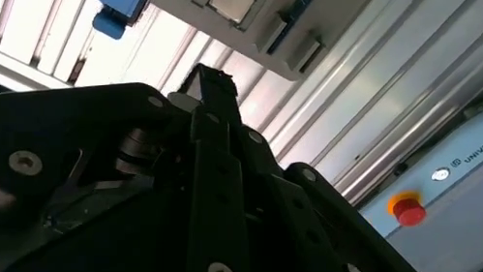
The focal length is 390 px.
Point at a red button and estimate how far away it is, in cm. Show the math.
Location: (409, 212)
Edges: (403, 200), (416, 225)
Size in pixels = sqrt((416 - 403)^2 + (225 - 200)^2) = 28 px
Physical size: about 3.0 cm
Distance from the camera = focal length * physical size / size in pixels = 390 * 3.0 / 28 = 41.8 cm
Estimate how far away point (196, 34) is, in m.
0.363
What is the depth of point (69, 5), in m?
0.351
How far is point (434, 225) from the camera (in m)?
0.437
